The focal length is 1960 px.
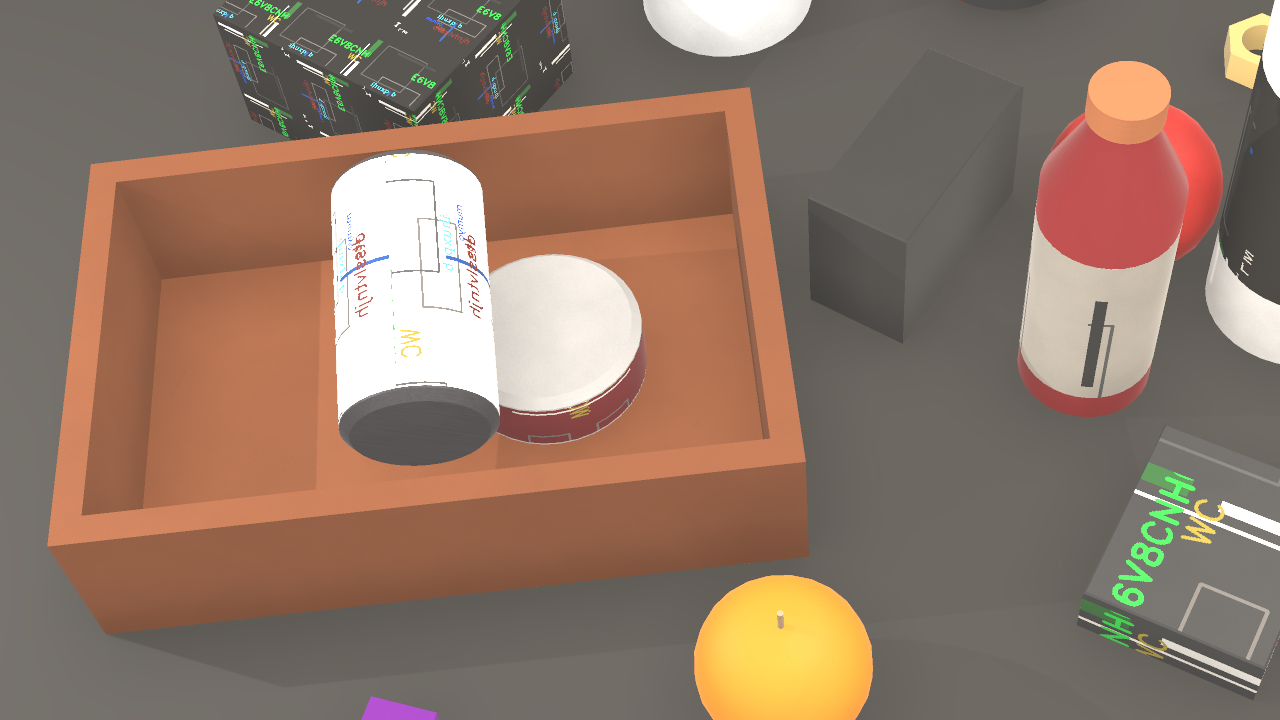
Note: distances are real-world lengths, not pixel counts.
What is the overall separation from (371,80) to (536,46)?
0.094 metres

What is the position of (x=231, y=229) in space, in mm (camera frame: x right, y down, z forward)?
(-190, -61, 912)

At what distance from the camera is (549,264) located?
2.881 feet

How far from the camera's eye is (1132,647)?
0.786 meters

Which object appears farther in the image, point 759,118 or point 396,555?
point 759,118

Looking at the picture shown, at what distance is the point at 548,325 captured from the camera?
0.859 metres

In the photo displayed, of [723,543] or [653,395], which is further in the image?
[653,395]

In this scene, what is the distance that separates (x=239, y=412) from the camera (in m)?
0.889

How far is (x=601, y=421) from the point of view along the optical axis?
857 millimetres

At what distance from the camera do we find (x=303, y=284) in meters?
0.929

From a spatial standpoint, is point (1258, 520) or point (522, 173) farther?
point (522, 173)

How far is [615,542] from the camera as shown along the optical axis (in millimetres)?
803

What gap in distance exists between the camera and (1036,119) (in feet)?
3.125

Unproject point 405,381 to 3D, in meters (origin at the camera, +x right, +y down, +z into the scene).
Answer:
(-0.093, 0.009, 0.778)

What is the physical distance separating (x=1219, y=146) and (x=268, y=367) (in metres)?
0.460

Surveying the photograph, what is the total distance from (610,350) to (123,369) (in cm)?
21.4

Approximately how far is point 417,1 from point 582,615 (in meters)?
0.308
